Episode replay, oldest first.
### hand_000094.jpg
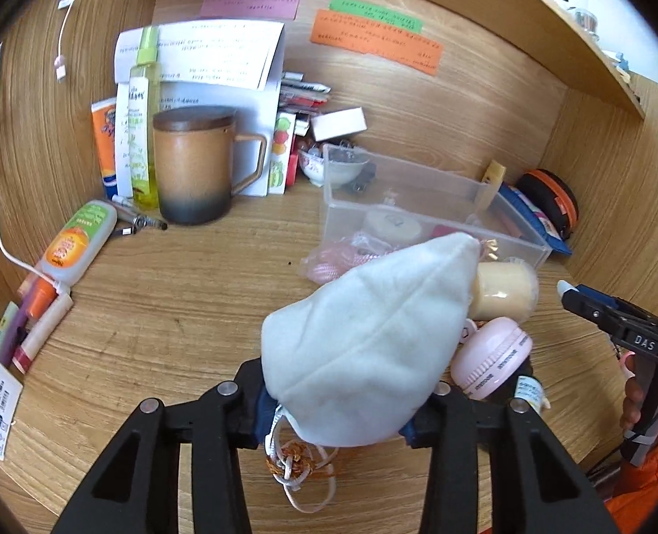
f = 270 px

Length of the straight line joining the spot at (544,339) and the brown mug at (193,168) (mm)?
410 millimetres
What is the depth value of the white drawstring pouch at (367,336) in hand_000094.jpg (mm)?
76 millimetres
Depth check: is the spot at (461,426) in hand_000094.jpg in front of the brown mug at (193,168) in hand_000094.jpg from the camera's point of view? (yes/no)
Yes
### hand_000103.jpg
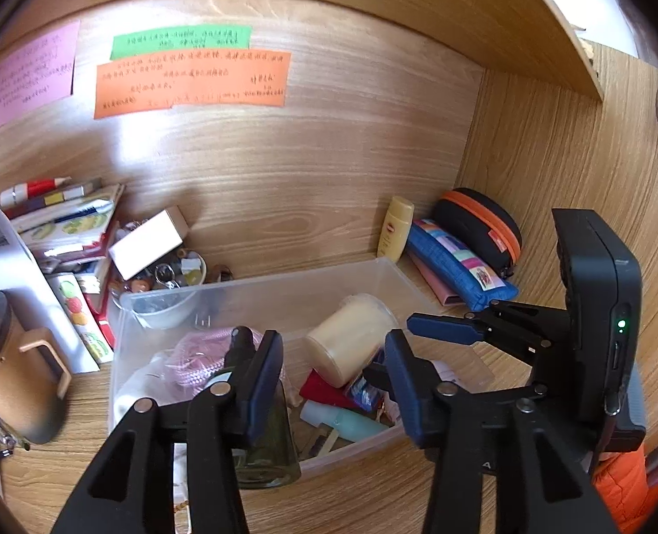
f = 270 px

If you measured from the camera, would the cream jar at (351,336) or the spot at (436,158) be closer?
The cream jar at (351,336)
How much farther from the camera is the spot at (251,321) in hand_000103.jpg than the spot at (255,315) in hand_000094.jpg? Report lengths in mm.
59 millimetres
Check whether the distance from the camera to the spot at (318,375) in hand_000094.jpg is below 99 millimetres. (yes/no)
Yes
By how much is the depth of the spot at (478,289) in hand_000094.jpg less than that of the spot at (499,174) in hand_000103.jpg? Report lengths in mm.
145 millimetres
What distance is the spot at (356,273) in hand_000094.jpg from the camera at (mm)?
86 millimetres
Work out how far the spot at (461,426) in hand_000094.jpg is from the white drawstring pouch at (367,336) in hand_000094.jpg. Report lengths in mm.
39 millimetres
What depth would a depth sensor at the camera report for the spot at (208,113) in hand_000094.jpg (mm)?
215 millimetres
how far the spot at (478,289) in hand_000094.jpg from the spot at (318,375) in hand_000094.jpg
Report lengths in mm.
179 millimetres
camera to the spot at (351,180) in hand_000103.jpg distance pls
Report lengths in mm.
351 millimetres
